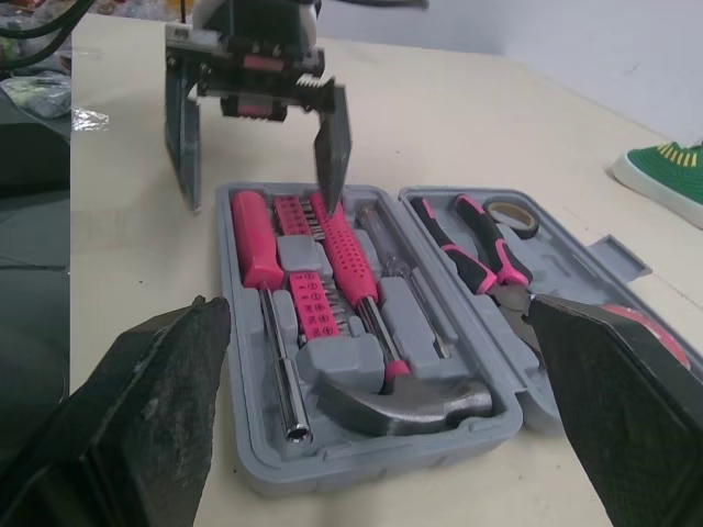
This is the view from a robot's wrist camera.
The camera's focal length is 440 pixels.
the grey clip block at pixel x=353, y=361-the screwdriver at pixel x=261, y=273 closer to camera: grey clip block
the grey clip block at pixel x=353, y=361 tip-to-tip length (inches): 1.5
